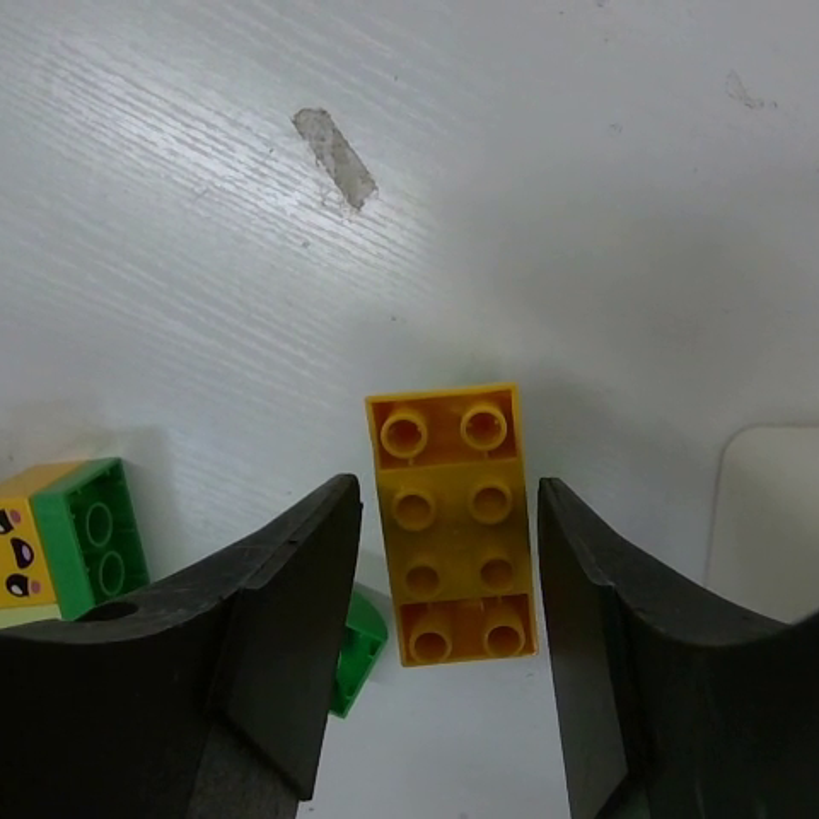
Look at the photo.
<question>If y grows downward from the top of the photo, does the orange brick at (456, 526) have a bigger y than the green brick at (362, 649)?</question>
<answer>No</answer>
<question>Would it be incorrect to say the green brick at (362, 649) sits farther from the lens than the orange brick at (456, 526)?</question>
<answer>No</answer>
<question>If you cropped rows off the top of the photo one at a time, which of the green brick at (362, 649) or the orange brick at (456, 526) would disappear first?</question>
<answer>The orange brick</answer>
